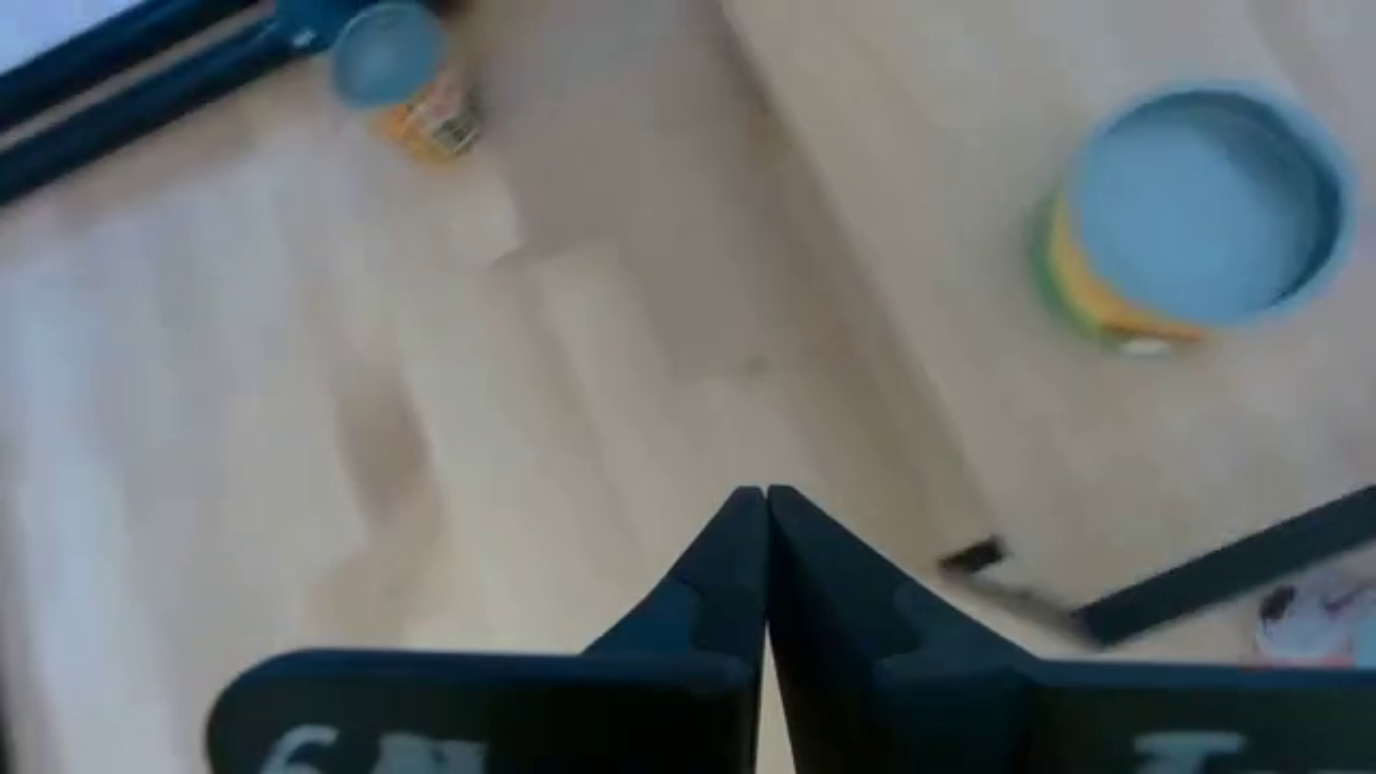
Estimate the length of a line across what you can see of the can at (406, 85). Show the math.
Physical span ≈ 5.9 cm
Endpoints: (372, 120), (450, 43)
Apparent span = √((450 - 372)² + (120 - 43)²) = 110 px
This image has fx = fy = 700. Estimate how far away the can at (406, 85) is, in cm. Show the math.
Depth = focal length × physical span / apparent span = 700 × 5.9 / 110 = 37.5 cm
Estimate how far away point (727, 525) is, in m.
0.088
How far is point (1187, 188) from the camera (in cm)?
18.0
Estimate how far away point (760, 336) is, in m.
0.369
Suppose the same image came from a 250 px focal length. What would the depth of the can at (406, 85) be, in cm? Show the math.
Depth = focal length × physical span / apparent span = 250 × 5.9 / 110 = 13.4 cm
